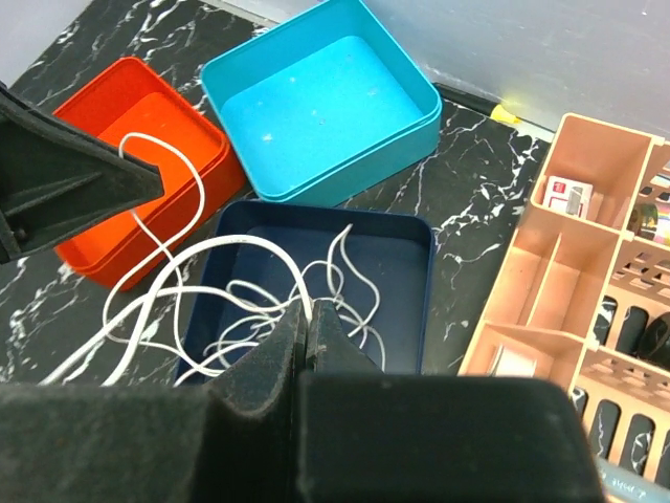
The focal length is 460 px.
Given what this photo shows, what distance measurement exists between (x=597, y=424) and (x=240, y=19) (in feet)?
1.854

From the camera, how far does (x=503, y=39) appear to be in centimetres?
40.4

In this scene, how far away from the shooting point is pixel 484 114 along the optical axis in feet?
1.496

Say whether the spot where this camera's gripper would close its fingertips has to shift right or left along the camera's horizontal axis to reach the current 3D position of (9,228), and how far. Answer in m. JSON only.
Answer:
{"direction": "left", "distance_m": 0.134}

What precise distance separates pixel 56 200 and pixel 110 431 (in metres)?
0.222

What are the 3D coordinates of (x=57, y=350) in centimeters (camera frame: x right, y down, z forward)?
(-26.9, 9.6, 43.4)

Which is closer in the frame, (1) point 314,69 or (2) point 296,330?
(2) point 296,330

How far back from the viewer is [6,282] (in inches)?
18.56

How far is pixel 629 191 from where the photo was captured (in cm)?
32.2

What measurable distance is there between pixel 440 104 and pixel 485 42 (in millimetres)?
81

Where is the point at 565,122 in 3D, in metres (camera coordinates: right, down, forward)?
(0.175, -0.098, 0.343)

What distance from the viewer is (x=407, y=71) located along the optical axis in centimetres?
44.0

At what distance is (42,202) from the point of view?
21.0cm

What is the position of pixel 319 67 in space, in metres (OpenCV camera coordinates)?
(-0.017, -0.204, 0.506)

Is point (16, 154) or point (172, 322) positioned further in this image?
point (172, 322)

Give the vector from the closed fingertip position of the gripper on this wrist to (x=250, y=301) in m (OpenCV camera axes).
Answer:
(-0.069, 0.026, 0.267)

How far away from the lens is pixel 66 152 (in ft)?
0.687

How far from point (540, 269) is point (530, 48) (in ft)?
0.640

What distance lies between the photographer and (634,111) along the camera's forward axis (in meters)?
0.382

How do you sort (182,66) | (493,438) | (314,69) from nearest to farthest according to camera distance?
(493,438)
(314,69)
(182,66)

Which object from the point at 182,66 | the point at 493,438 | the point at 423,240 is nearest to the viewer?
the point at 493,438

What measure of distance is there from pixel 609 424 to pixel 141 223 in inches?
16.28

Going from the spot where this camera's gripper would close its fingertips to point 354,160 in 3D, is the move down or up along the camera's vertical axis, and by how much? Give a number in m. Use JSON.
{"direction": "up", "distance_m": 0.098}

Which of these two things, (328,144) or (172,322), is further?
(328,144)

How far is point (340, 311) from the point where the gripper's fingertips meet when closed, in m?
0.253

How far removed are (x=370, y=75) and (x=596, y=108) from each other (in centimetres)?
22.3

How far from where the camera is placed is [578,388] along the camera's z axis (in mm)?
346
